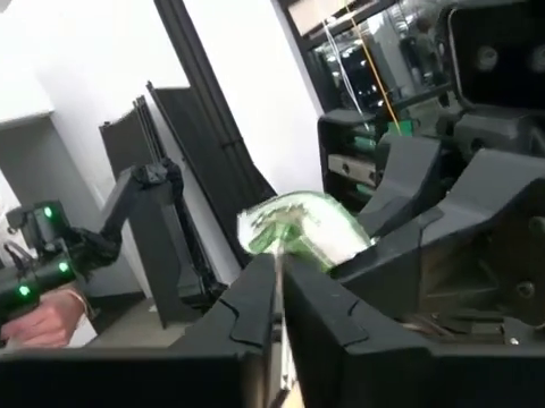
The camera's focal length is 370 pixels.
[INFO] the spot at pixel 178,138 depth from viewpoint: 2.57m
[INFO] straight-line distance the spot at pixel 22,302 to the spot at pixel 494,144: 0.56m
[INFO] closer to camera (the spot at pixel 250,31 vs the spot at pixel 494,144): the spot at pixel 494,144
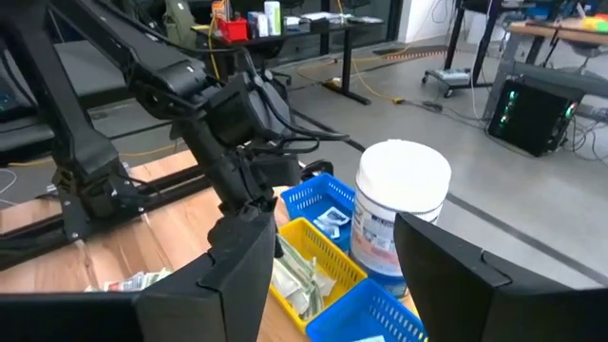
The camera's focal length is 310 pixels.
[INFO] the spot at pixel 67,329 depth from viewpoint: 0.04m
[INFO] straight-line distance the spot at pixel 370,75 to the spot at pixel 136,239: 3.82m
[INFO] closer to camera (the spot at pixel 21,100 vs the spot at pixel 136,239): the spot at pixel 136,239
